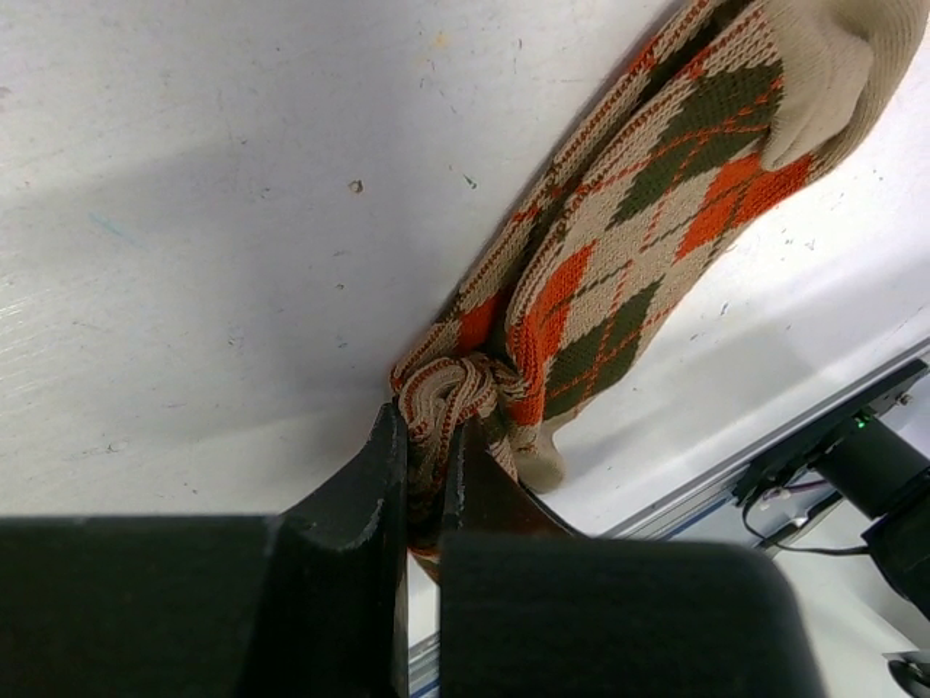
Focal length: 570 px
**Question:** Exercise: find the lateral displacement from the fingertips to the knit. Measure in centimeters. Reply in plain English.
**Answer:** 6.8 cm right to line up with the knit.

**Question:** In the direction the gripper is pointing, how far off is the knit, in centimeters? Reply in plain English.
**Answer:** 4.1 cm ahead.

